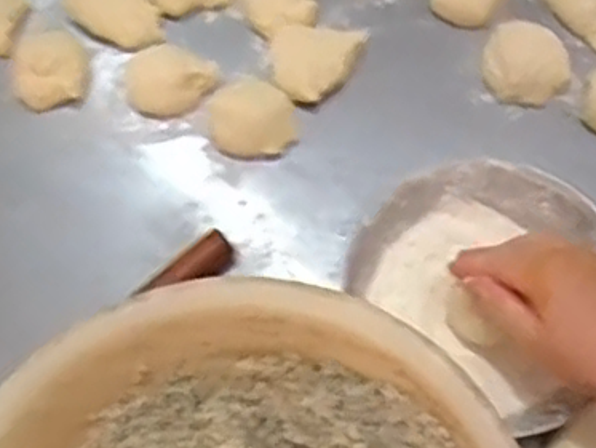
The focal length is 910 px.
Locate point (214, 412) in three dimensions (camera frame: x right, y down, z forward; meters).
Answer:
(-0.054, 0.123, 0.595)

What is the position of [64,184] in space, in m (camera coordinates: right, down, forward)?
(-0.180, -0.030, 0.706)

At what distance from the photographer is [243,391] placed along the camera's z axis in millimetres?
597

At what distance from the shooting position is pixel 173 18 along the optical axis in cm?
74.4

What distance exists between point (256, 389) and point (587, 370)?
0.212 metres

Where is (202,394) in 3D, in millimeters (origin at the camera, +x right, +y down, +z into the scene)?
(-63, 111, 595)

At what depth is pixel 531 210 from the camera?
635 millimetres

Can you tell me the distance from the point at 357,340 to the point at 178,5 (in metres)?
0.345

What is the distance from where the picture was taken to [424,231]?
641 mm

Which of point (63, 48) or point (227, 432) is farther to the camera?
point (63, 48)

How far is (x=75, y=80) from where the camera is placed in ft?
2.364

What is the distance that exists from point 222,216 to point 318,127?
0.102 metres

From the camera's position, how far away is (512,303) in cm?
54.6

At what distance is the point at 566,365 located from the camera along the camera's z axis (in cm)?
52.6

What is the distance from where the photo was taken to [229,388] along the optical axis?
595 millimetres

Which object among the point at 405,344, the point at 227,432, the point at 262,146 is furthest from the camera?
the point at 262,146

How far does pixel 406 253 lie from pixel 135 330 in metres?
0.205

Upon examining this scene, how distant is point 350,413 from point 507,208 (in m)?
0.193

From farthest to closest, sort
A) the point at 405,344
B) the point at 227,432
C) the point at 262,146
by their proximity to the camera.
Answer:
1. the point at 262,146
2. the point at 227,432
3. the point at 405,344

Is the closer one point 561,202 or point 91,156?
point 561,202

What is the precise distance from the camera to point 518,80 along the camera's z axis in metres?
0.698

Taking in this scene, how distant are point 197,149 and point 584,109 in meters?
0.296

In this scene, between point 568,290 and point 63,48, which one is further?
point 63,48
